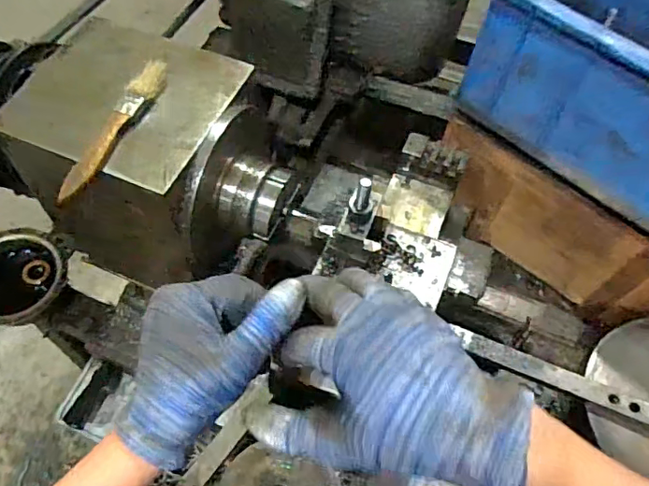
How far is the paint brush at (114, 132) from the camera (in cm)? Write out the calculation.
Edges: (165, 62), (56, 204)
Physical span across the view ≈ 14.3 cm
Span in the image = √((165 - 56)² + (204 - 62)²) = 179 px
Focal length ≈ 530 px
Depth = focal length × physical span / span in the image = 530 × 14.3 / 179 = 42.3 cm
